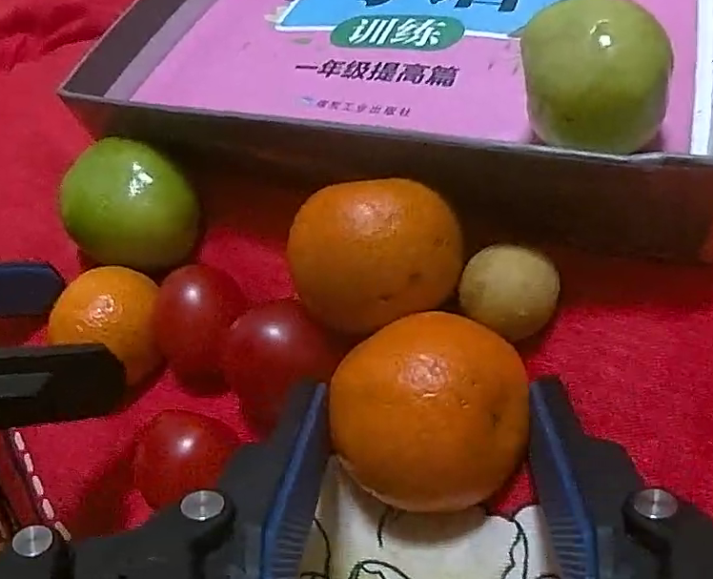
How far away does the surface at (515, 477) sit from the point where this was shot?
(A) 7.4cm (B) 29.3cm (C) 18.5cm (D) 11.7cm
D
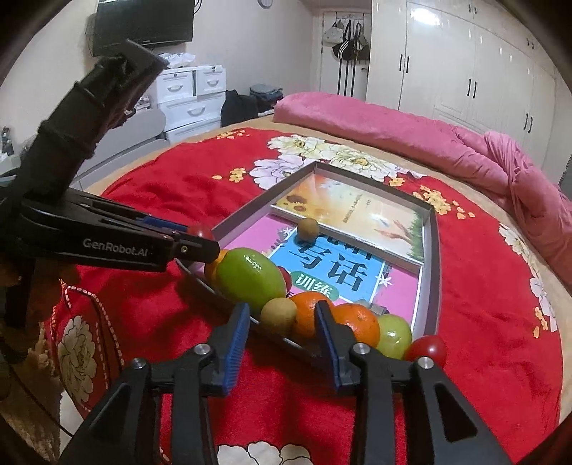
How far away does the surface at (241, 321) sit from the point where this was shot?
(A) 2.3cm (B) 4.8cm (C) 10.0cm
C
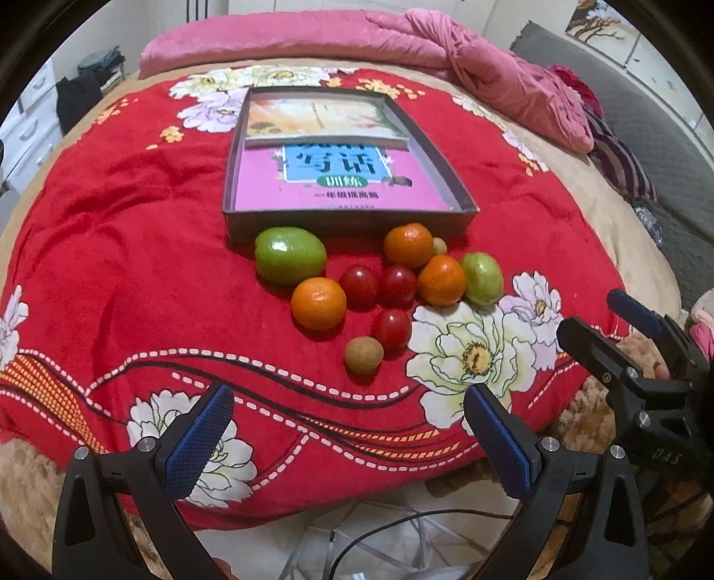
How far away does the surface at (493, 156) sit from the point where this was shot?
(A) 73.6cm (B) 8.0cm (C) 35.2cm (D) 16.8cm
C
